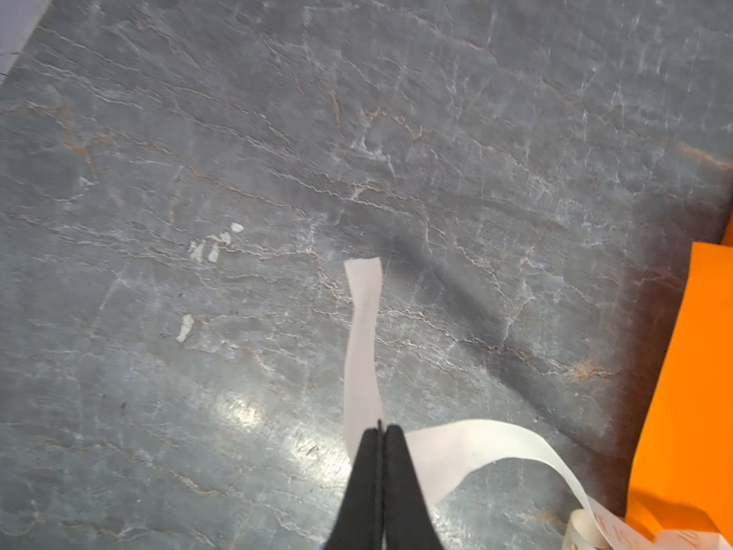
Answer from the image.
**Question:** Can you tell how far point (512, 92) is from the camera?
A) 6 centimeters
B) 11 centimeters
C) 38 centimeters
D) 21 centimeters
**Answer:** D) 21 centimeters

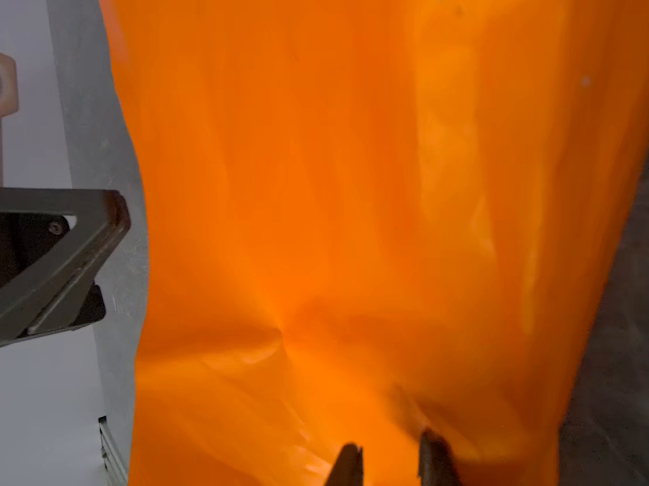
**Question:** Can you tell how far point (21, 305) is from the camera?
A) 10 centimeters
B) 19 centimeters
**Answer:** B) 19 centimeters

